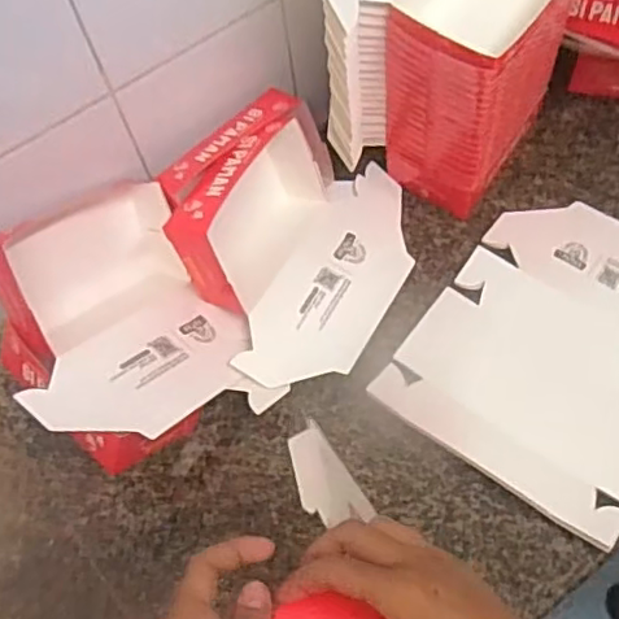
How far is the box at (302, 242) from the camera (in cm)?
79.3
